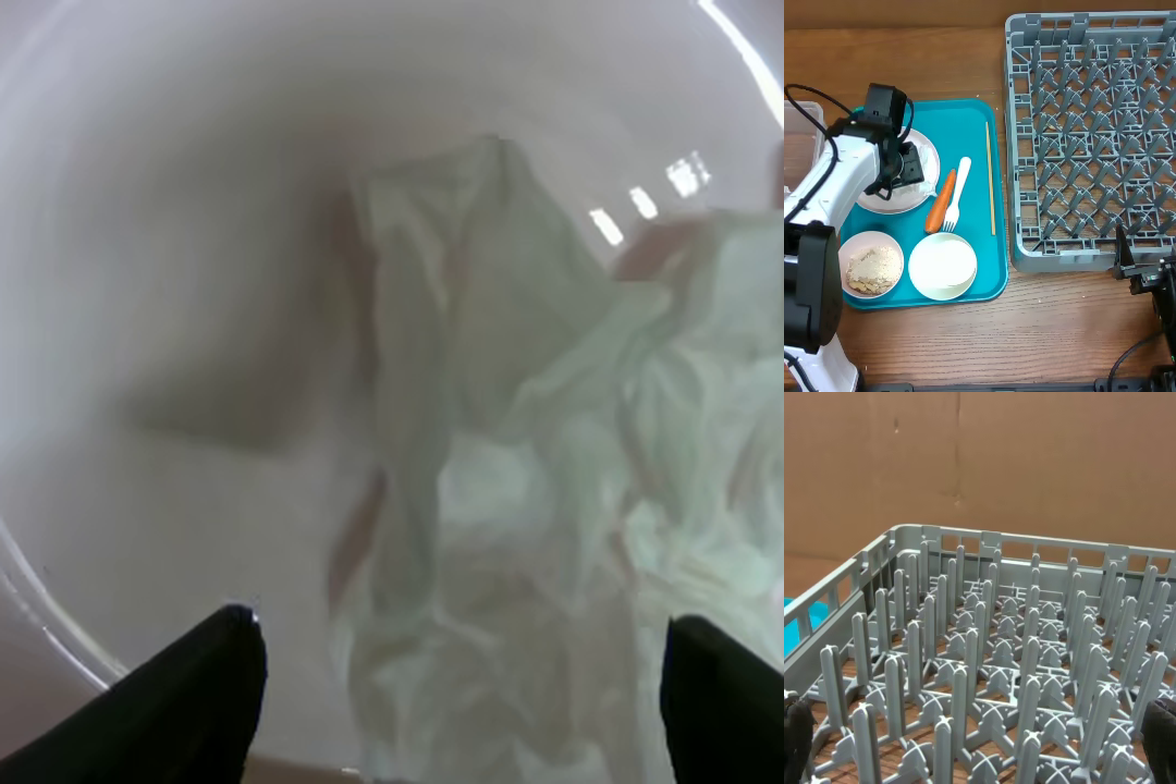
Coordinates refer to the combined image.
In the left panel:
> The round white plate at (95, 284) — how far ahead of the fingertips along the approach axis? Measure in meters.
About 0.041 meters along the axis.
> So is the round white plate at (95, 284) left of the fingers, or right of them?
It's left for the round white plate at (95, 284).
